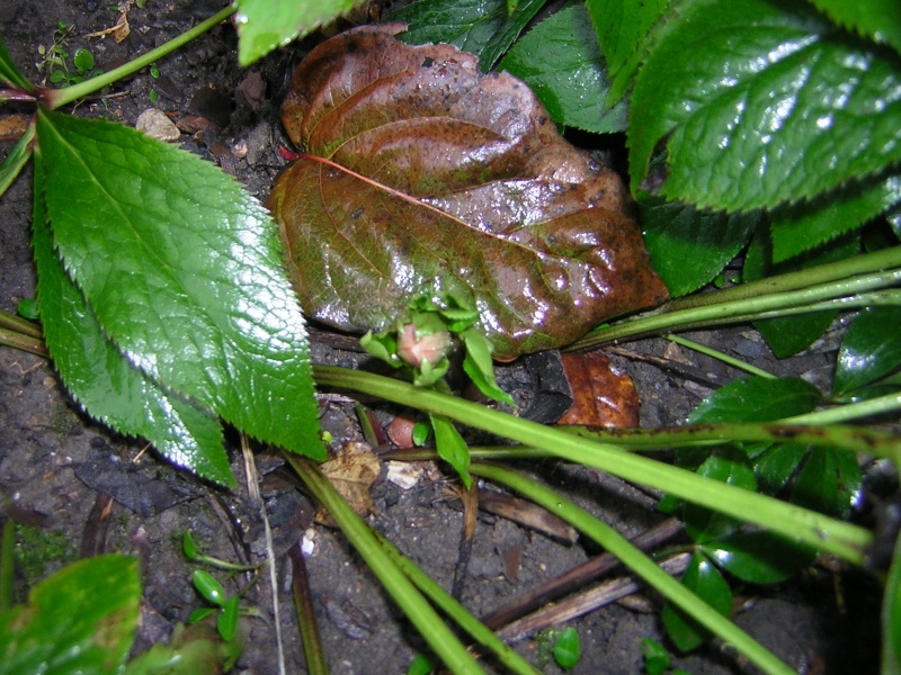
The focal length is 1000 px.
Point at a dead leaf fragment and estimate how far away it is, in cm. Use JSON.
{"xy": [448, 199], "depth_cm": 31.5}
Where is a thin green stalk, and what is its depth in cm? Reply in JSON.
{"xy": [620, 465], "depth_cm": 24.4}
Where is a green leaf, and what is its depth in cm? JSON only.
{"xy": [183, 276], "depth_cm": 27.3}
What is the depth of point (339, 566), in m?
0.305
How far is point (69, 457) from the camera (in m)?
0.305
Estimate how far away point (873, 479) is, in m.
0.302
